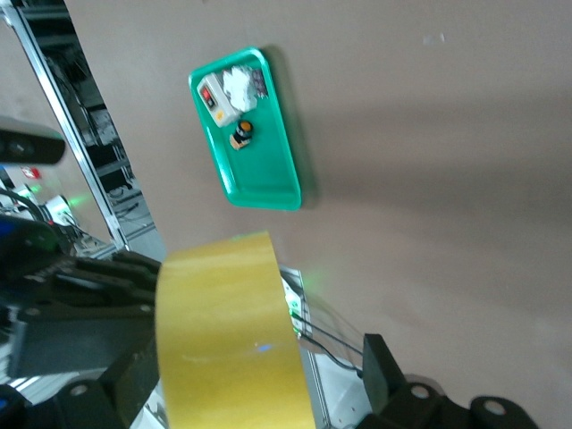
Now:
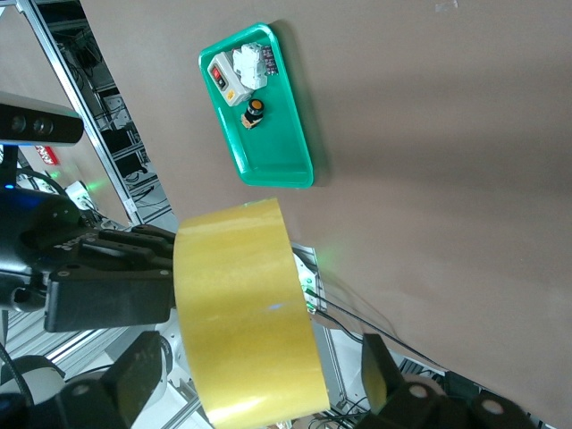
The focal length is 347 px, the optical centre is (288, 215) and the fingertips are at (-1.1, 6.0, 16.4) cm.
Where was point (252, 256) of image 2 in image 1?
[241, 296]
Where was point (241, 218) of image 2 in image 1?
[231, 253]
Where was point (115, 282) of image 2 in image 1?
[90, 321]
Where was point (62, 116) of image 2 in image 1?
[42, 138]
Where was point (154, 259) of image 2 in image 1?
[134, 292]
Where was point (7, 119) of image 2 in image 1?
out of view
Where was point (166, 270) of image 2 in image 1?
[147, 305]
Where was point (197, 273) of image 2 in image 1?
[182, 316]
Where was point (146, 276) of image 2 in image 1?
[124, 313]
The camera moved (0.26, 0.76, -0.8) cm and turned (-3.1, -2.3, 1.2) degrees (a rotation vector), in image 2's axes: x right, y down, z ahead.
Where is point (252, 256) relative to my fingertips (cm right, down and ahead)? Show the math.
In image 1: (241, 296)
Lens distortion: small
Without the rotation = (241, 296) rotated by (3.1, 2.3, -1.2) degrees = (257, 277)
Parallax in y = 277 − 256 = 21 px
Pixels from centre = 277 − 215 = 62 px
Depth = (focal length × move down − pixels from centre × move ahead) ÷ parallax = (347 × 0.76 − 62 × (-0.8)) ÷ 21 = (263.72 − (-49.6)) ÷ 21 = 313.32 ÷ 21 = 14.9 cm
Right of the camera = (x − centre x) × depth ÷ focal length = (252 − 288) × 14.9 ÷ 347 = -1.5 cm
Down from the camera = (y − centre y) × depth ÷ focal length = (256 − 215) × 14.9 ÷ 347 = 1.8 cm
Offset = (right, down, depth) − fingertips = (-1.5, 1.8, 14.9) − (-1.1, 6.0, 16.4) = (-0.4, -4.2, -1.5) cm
If I closed now, would that point be between the fingertips? no
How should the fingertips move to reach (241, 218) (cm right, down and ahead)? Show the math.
In image 1: (231, 253)
Lens distortion: small
Without the rotation = (231, 253) rotated by (3.1, 2.3, -1.2) degrees = (246, 235)
Parallax in y = 235 − 218 = 17 px
Pixels from centre = 235 − 215 = 20 px
Depth = (focal length × move down − pixels from centre × move ahead) ÷ parallax = (347 × 0.76 − 20 × (-0.8)) ÷ 17 = (263.72 − (-16)) ÷ 17 = 279.72 ÷ 17 = 16.5 cm
Right of the camera = (x − centre x) × depth ÷ focal length = (241 − 288) × 16.5 ÷ 347 = -2.2 cm
Down from the camera = (y − centre y) × depth ÷ focal length = (218 − 215) × 16.5 ÷ 347 = 0.1 cm
Offset = (right, down, depth) − fingertips = (-2.2, 0.1, 16.5) − (-1.1, 6.0, 16.4) = (-1.1, -5.9, 0.1) cm
If I closed now, would that point be between the fingertips? no
